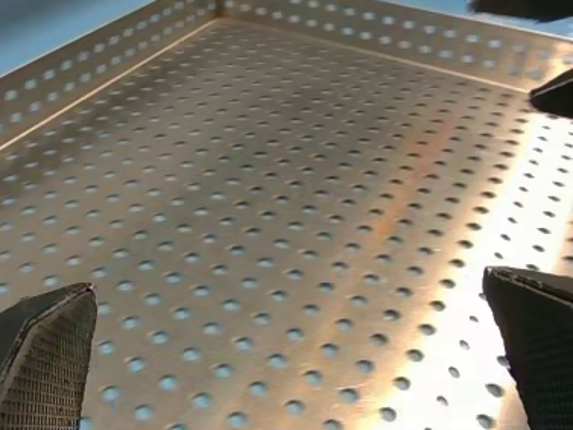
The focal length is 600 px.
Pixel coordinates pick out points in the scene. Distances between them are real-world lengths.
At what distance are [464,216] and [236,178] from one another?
12.0cm

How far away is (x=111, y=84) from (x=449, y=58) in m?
0.237

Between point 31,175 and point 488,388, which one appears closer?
point 488,388

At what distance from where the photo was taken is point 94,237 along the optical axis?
28.7cm

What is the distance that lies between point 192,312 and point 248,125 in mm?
158

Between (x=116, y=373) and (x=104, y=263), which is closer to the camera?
(x=116, y=373)

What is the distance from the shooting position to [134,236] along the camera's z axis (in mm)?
290

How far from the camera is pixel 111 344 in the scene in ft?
0.776

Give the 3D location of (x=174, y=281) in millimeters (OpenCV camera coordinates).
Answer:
(-50, 30, 268)

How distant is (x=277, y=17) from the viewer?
48.6cm

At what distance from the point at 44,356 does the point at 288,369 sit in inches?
6.23

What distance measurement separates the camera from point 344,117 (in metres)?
0.387

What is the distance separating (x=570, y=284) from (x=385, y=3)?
390 millimetres

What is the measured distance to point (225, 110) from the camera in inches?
15.36

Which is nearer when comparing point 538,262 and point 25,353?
point 25,353

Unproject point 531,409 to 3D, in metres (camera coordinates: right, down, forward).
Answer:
(0.037, 0.030, 0.095)

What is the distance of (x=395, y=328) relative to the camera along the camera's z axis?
247 millimetres

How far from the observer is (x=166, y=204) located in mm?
310

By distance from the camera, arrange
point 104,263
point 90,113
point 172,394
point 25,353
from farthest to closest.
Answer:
1. point 90,113
2. point 104,263
3. point 172,394
4. point 25,353

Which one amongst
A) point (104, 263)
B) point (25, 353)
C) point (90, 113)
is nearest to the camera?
point (25, 353)

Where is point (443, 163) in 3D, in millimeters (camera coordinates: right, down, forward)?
(88, -29, 349)

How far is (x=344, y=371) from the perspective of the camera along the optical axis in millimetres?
229

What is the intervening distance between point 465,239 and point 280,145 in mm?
120
